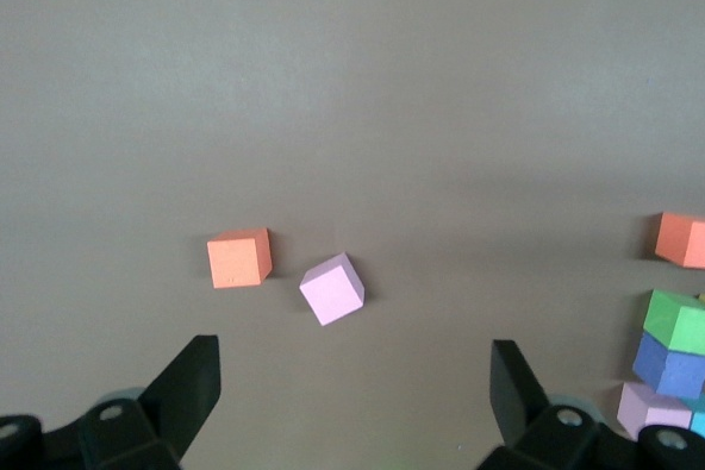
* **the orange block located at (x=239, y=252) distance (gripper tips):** 17.5 in
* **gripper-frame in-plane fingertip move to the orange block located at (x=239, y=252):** 6.7 in to the left and 2.1 in down
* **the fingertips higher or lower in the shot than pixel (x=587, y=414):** higher
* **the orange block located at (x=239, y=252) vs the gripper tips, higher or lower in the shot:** higher
